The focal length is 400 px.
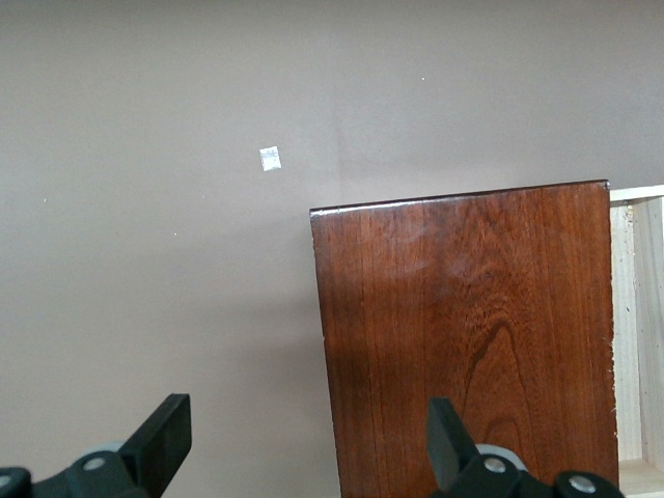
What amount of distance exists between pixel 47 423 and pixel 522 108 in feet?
2.639

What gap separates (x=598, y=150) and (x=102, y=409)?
787 millimetres

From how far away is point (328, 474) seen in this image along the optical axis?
587 mm

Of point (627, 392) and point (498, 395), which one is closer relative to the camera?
point (498, 395)

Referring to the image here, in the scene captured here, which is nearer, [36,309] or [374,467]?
[374,467]

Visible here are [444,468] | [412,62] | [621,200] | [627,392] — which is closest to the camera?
[444,468]

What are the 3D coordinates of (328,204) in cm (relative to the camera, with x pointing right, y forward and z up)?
(-0.9, 54.9, 6.6)

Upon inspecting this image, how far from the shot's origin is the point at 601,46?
530 mm

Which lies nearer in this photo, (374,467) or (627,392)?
(374,467)

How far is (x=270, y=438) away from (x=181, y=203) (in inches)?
14.09

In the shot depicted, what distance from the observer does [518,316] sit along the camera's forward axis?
35.1 centimetres

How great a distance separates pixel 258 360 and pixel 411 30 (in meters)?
0.495

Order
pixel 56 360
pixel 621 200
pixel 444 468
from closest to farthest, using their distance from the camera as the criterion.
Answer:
pixel 444 468
pixel 621 200
pixel 56 360

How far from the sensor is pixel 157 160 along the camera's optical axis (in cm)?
54.3

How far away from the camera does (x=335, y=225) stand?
34.3cm

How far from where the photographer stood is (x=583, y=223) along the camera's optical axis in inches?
13.51

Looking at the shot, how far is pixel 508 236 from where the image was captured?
1.129 ft

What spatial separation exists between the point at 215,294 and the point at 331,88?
1.056ft

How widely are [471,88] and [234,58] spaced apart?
1.043 ft

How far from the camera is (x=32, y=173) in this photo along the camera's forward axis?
0.545m

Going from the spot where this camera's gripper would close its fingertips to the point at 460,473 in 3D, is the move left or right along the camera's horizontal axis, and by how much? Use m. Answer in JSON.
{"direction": "right", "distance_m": 0.044}

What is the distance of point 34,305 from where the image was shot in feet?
1.846

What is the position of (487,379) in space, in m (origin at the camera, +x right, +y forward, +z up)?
(0.136, 0.357, -0.112)

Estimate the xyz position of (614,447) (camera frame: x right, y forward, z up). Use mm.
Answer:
(255, 363, -177)

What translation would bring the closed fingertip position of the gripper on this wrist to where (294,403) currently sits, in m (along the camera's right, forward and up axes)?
(-0.049, 0.412, -0.153)

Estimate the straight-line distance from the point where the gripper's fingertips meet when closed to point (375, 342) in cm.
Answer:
19.5

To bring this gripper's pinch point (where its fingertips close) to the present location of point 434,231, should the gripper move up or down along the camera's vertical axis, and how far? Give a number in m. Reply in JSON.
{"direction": "up", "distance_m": 0.081}
